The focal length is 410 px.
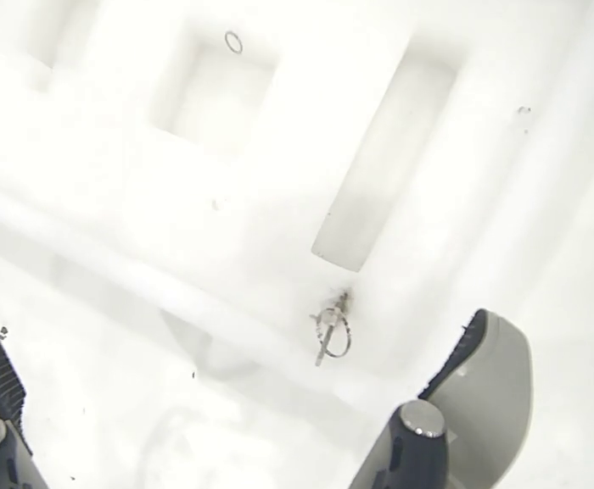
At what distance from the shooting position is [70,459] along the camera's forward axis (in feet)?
0.734

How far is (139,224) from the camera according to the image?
19.3 cm

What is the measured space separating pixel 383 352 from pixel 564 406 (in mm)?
102

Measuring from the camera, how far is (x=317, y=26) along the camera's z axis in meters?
0.190

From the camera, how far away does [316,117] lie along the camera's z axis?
0.623ft

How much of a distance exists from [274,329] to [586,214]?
15.2 cm

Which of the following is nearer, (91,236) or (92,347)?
(91,236)

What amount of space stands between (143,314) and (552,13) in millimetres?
250

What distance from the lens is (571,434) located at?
0.201 m

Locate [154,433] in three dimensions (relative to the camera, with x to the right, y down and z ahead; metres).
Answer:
(-0.085, 0.113, 0.220)

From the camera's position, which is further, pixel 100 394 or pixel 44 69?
pixel 100 394

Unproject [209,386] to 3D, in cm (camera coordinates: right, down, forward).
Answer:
(-5.0, 8.0, 21.9)

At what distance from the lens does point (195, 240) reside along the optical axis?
0.623ft

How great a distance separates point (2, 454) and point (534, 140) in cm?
23.4

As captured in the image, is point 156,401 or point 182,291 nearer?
point 182,291

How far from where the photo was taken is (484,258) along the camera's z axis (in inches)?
8.26

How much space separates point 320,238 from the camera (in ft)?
0.611

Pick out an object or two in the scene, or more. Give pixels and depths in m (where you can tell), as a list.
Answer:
- small ring [232, 41]
- key [333, 322]: 0.180 m
